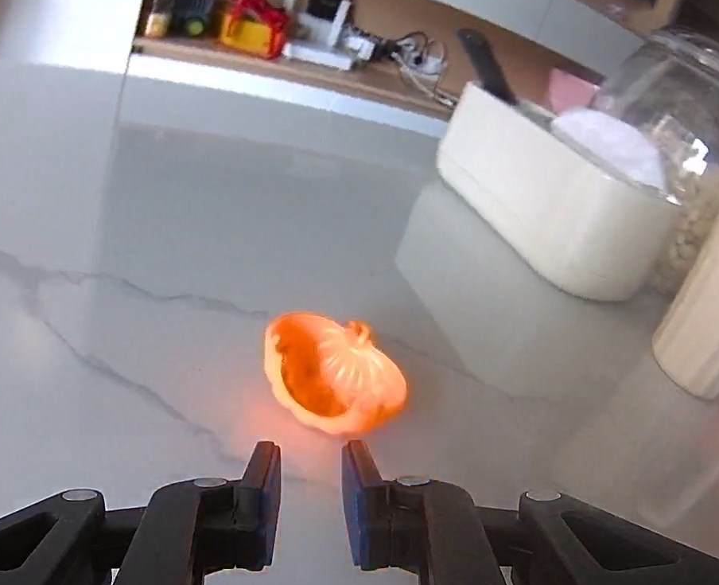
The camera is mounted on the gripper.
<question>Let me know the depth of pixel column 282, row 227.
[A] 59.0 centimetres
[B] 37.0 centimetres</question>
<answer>B</answer>
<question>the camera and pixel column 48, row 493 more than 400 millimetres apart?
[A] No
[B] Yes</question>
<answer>A</answer>
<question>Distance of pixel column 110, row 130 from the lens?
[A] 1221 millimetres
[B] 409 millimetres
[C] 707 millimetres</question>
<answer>B</answer>
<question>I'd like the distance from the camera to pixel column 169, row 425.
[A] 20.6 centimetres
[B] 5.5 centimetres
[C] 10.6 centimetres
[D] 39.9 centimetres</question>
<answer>A</answer>
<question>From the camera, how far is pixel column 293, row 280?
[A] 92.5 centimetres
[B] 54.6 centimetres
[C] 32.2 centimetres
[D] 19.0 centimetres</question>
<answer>C</answer>
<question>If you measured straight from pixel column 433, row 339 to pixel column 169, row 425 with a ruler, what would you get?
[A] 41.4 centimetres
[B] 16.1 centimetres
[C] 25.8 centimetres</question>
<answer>B</answer>
